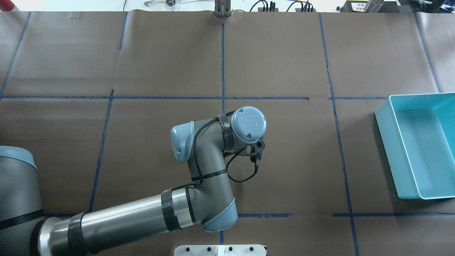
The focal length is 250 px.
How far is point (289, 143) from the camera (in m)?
0.837
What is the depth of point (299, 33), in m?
1.001
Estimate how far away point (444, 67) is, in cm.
94.7
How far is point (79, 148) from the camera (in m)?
0.825
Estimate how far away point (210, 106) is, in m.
0.890
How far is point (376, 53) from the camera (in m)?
0.976
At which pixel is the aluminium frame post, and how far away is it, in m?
(222, 8), 0.991 m
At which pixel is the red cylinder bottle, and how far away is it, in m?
(5, 5), 1.141 m
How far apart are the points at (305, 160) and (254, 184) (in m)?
0.188
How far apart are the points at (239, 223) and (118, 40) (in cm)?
82.4
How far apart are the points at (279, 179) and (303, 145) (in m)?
0.144
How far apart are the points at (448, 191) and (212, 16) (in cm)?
104.0
